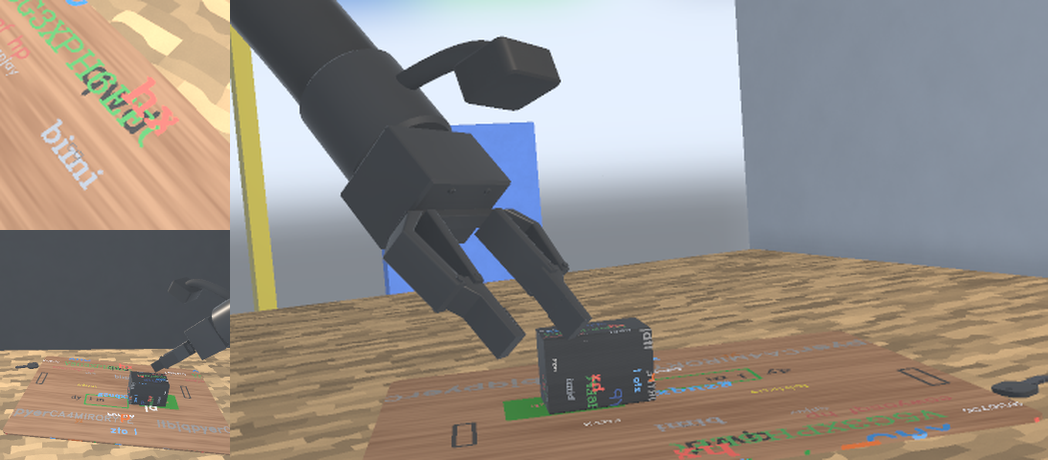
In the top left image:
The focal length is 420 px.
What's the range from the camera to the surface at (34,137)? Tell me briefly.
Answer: 21.7 centimeters.
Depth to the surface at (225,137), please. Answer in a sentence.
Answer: It's roughly 21.8 centimeters from the lens.
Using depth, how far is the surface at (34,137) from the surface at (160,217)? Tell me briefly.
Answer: Looks like 7.7 centimeters.
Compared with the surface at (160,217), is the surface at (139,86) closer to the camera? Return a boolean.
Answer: False
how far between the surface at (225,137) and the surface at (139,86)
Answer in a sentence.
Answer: That's roughly 5.4 centimeters.
